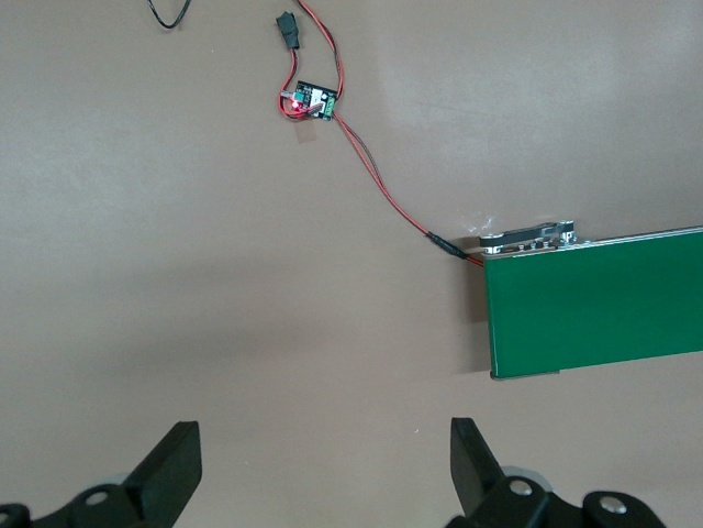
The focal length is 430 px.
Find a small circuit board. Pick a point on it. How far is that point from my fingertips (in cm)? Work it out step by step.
Where the fingertips would meet: pixel (328, 430), depth ≈ 16.4 cm
Small circuit board: pixel (309, 94), depth ≈ 50.7 cm
Forward = object depth - fingertip depth = 50.7 - 16.4 = 34.3 cm
Right of the fingertips ≈ -4.4 cm
Down from the fingertips ≈ -27.1 cm
Total distance = √(forward² + right² + down²) = √(34.3² + (-4.4)² + (-27.1)²) = 43.9 cm
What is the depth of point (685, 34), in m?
0.508
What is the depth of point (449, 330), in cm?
57.8
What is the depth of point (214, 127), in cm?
52.1
